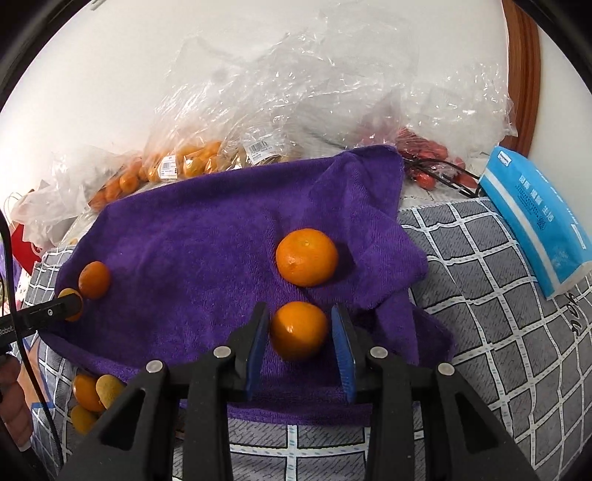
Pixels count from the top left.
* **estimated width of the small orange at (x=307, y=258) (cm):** 4.0
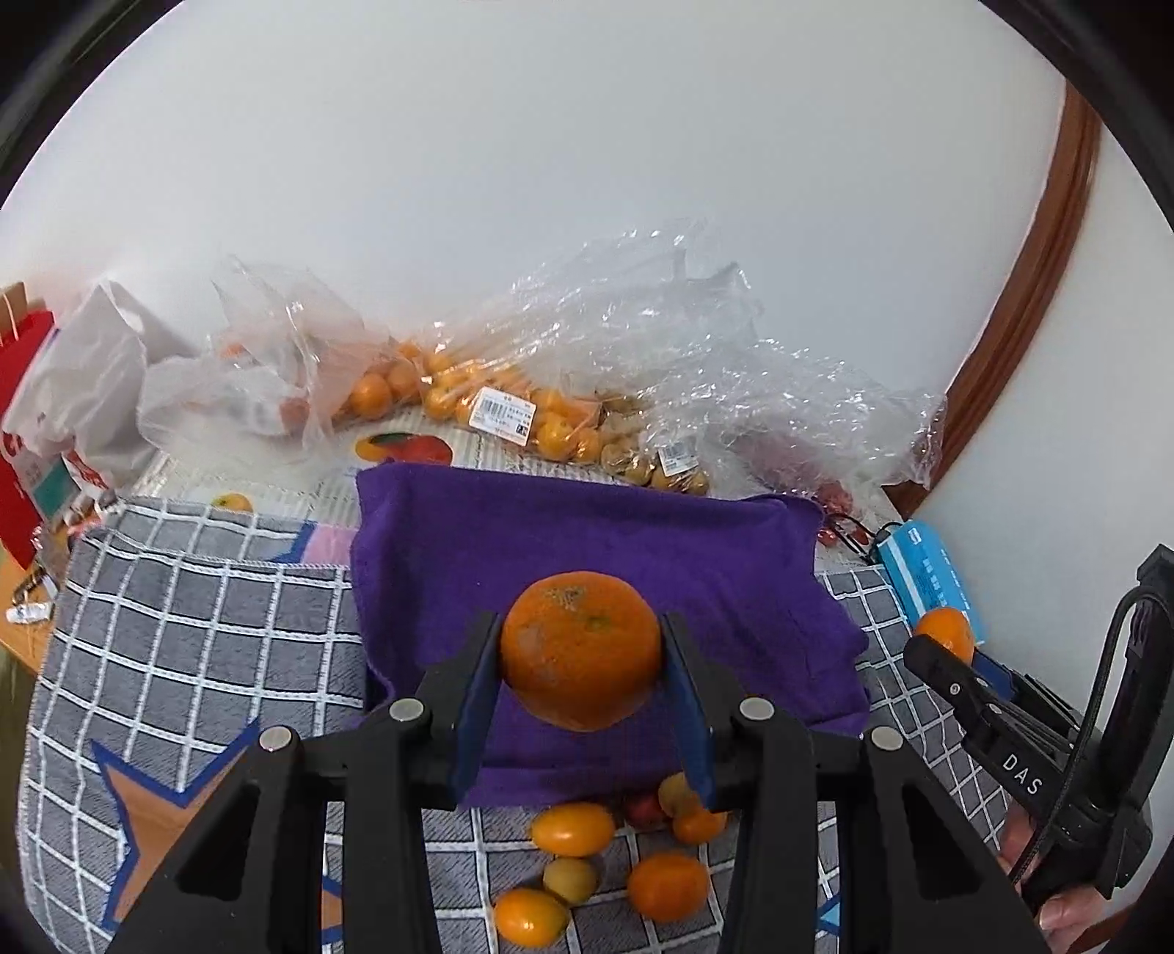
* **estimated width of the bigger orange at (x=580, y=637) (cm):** 3.8
